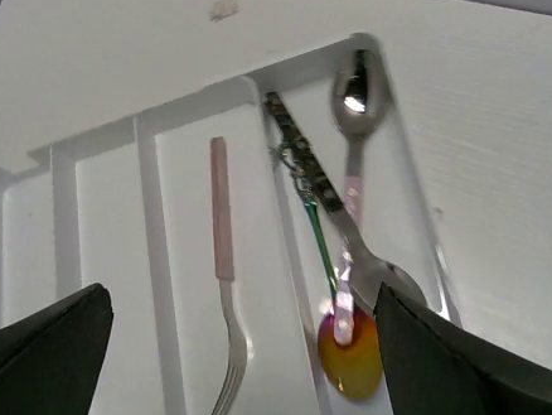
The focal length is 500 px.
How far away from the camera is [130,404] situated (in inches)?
13.73

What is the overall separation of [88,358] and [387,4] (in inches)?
14.73

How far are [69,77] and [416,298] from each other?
378 mm

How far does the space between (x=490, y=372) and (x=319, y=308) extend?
0.26 m

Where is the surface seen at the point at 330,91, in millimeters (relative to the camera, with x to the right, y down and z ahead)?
(41, -86, 377)

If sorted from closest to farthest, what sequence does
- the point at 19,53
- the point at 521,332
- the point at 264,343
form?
the point at 521,332 → the point at 264,343 → the point at 19,53

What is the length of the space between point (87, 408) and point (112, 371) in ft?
0.84

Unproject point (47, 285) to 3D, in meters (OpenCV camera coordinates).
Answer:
(-0.191, 0.065, 0.402)

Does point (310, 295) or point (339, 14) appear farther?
point (339, 14)

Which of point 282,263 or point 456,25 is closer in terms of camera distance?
point 282,263

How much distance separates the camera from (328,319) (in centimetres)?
32.6

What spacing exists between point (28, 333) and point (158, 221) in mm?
291

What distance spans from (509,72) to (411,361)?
312mm

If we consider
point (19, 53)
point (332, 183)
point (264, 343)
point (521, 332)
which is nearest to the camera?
point (521, 332)

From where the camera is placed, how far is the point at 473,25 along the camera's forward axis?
382 millimetres

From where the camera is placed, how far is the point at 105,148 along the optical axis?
1.398ft

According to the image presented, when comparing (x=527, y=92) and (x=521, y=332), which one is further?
(x=527, y=92)

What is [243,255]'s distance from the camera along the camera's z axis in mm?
364

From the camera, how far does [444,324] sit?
4.34 inches

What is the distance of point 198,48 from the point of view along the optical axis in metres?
0.45

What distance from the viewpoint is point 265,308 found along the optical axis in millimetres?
347

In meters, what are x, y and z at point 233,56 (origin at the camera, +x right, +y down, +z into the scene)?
(-0.036, -0.129, 0.433)

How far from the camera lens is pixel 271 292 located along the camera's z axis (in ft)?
1.15
